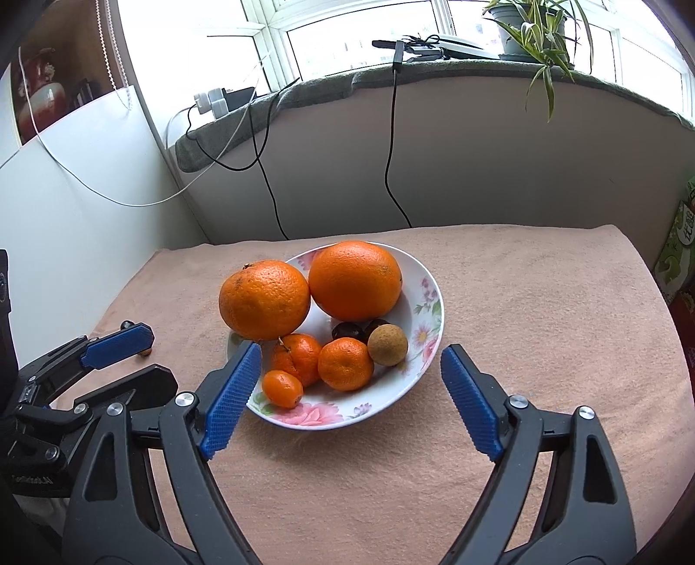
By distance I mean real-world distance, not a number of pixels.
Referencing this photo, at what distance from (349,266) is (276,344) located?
0.078 meters

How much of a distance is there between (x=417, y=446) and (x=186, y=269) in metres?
0.408

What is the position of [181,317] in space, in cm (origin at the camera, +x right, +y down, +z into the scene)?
(-21.7, 5.5, 29.3)

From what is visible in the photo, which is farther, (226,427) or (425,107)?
(425,107)

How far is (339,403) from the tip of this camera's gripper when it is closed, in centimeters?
5.4

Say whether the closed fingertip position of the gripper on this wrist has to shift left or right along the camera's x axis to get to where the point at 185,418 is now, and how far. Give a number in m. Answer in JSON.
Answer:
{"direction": "left", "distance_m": 0.050}

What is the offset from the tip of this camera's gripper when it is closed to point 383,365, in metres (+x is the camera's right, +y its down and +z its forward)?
(0.021, 0.022, 0.035)

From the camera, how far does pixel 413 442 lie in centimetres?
14.2

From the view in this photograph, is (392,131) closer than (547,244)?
No

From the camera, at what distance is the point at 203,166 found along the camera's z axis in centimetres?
46.4

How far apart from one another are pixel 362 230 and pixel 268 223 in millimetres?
195

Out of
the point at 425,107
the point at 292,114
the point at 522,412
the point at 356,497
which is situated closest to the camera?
the point at 522,412

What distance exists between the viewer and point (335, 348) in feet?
0.543

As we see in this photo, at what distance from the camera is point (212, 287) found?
32.0 centimetres

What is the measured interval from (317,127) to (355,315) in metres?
0.314

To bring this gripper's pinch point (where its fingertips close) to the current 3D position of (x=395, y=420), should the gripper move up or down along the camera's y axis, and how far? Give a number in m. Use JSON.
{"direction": "down", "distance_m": 0.060}

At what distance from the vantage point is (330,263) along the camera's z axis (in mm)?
193

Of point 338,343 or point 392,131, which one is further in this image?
point 392,131

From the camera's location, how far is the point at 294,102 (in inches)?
13.58

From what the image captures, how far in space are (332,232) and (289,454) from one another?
0.399 m

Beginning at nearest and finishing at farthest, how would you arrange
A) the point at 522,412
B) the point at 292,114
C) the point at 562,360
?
1. the point at 522,412
2. the point at 562,360
3. the point at 292,114

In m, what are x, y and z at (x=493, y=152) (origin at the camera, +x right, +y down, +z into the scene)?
(0.214, -0.182, 0.326)

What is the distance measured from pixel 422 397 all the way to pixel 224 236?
57.8 centimetres

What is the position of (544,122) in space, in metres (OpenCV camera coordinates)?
(0.286, -0.224, 0.267)

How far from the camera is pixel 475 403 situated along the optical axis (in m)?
0.076

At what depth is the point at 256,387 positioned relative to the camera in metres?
0.176

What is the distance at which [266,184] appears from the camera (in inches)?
18.00
